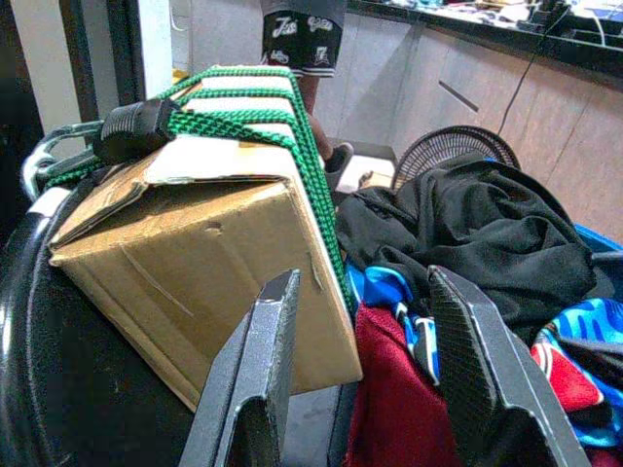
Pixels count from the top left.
Question: Range to the point at x=88, y=383? In centimetres, please.
Answer: 17.6

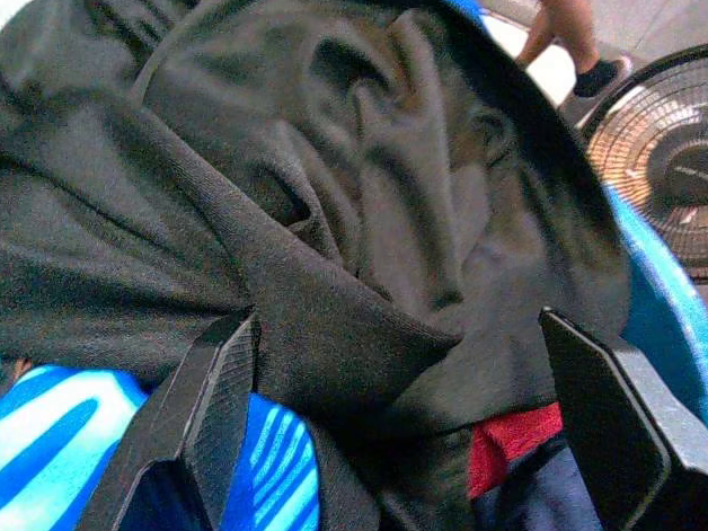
Question: Range to the point at x=149, y=274? In centimetres, please.
Answer: 11.1

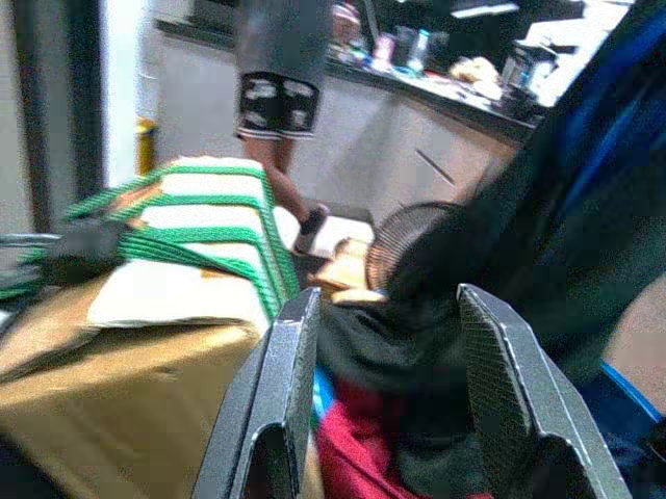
Question: Range to the point at x=107, y=443? In centimetres, please.
Answer: 18.2

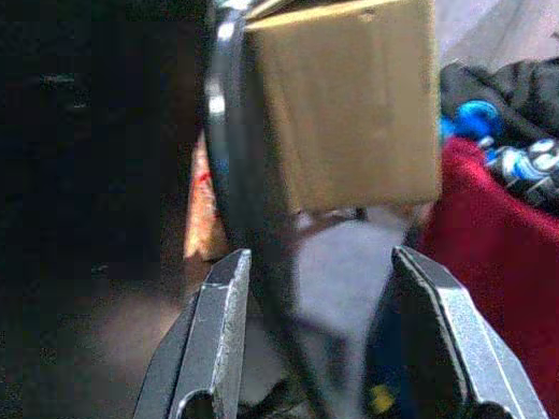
Question: Range to the point at x=522, y=95? In centimetres, please.
Answer: 41.7

